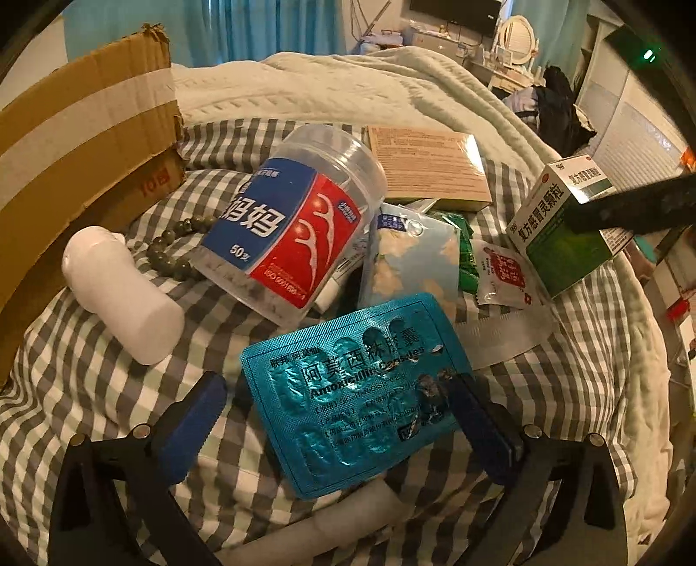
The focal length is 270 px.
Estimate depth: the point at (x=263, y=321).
124 millimetres, roughly.
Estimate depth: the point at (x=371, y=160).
111 millimetres, roughly.
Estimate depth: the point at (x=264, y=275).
92 millimetres, roughly.
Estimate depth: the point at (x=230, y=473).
84 millimetres, roughly.
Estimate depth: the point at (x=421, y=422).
96 millimetres, roughly.
